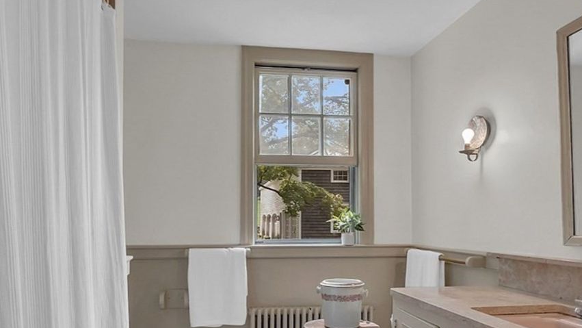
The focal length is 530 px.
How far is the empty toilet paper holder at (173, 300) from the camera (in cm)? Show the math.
Edges: (158, 299), (188, 298)
Real span ≈ 21.3 cm
Apparent span = √((188 − 158)² + (299 − 298)²) = 30 px
Distance = focal length × real span ÷ apparent span = 530 × 21.3 ÷ 30 = 376.3 cm
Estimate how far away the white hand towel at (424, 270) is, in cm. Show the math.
Edges: (405, 268), (444, 268)
Real span ≈ 25.8 cm
Apparent span = 444 − 405 = 39 px
Distance = focal length × real span ÷ apparent span = 530 × 25.8 ÷ 39 = 350.6 cm
